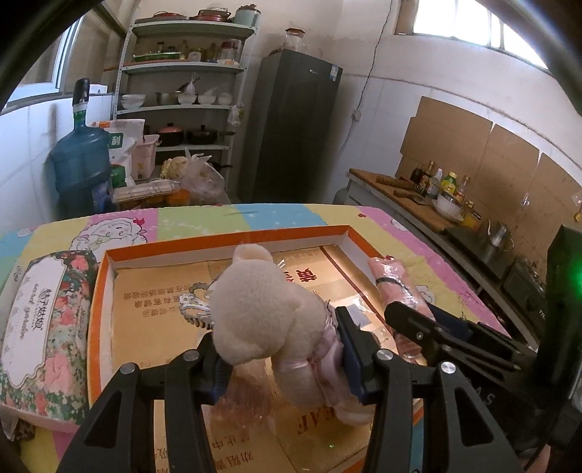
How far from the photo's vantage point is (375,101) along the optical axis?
137.4cm

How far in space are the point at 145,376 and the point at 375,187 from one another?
1040 millimetres

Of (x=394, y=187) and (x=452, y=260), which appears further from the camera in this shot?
(x=394, y=187)

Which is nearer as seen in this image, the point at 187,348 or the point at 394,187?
the point at 187,348

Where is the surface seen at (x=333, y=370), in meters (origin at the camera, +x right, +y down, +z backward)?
(0.019, 0.049, -0.085)

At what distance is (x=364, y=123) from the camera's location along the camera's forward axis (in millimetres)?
1539

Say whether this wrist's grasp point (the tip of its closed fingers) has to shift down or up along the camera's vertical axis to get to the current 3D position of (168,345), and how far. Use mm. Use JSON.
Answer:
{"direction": "down", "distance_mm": 35}

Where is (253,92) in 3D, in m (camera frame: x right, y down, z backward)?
(-0.323, -1.468, -1.620)

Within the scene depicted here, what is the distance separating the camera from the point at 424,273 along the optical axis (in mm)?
309

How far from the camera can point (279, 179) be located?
183.4cm

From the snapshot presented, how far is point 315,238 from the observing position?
0.284 meters

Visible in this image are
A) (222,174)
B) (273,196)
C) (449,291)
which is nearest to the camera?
(449,291)

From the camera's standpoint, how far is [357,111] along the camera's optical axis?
154.9 centimetres

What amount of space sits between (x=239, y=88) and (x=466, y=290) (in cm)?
182.5

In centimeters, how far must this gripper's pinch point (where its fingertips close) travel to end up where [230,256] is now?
12.7

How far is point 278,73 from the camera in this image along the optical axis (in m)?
1.223

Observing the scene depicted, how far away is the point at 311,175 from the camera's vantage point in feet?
6.408

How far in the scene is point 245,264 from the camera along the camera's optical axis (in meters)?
0.088

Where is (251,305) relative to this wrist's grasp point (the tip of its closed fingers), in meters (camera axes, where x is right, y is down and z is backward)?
(-0.013, -0.017, 0.054)

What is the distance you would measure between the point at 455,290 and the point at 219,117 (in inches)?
80.70

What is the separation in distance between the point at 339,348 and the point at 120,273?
0.210m

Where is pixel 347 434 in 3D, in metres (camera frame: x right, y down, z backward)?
(0.042, 0.129, -0.117)

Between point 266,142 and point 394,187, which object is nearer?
point 394,187

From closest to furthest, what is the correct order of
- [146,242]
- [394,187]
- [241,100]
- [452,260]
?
[146,242] < [452,260] < [394,187] < [241,100]

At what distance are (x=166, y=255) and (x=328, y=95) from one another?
1.852 meters

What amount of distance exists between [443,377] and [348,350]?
0.041 meters

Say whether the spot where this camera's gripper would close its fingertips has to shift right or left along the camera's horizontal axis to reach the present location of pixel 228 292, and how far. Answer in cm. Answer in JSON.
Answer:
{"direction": "left", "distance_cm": 2.2}
